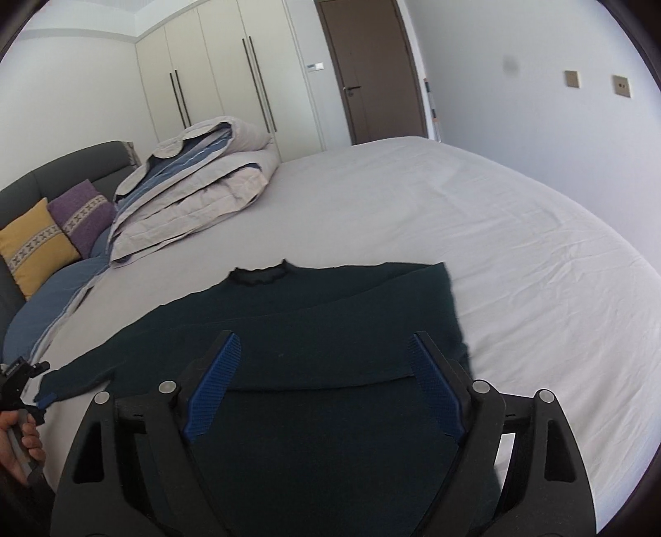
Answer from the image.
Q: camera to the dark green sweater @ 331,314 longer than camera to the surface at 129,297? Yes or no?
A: no
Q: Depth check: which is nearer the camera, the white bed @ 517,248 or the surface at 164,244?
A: the white bed @ 517,248
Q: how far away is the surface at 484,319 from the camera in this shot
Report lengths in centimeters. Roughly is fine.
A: roughly 25 centimeters
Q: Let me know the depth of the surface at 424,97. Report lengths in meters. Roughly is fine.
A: roughly 2.25 meters
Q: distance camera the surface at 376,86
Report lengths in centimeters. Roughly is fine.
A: roughly 223 centimeters
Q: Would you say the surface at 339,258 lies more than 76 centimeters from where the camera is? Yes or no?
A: no
